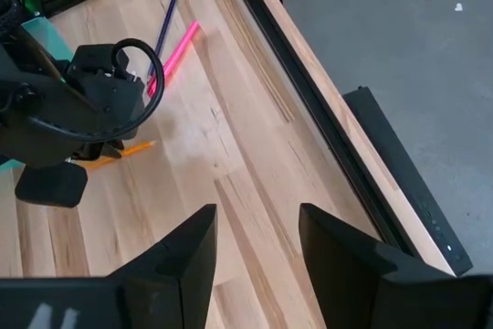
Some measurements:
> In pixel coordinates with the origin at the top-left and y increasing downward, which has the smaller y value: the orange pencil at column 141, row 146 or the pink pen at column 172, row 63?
The pink pen.
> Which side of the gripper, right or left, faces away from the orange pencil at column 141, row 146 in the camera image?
Right.
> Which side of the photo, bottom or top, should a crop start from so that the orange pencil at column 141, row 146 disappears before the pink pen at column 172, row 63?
Bottom.
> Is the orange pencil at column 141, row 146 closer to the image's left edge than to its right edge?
Yes.
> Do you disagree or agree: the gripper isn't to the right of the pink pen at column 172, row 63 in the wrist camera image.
Disagree.
